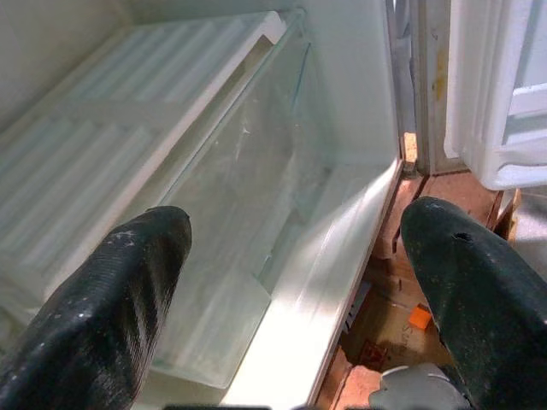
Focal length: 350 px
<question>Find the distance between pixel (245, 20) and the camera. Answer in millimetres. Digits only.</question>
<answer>320</answer>
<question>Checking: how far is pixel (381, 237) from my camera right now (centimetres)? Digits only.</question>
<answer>47.5</answer>
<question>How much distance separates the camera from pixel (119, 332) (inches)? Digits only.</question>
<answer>2.5</answer>
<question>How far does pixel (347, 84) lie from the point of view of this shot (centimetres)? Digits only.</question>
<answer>40.1</answer>
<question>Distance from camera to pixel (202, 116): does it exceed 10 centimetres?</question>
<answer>yes</answer>
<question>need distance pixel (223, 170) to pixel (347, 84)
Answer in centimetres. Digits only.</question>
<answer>19.4</answer>
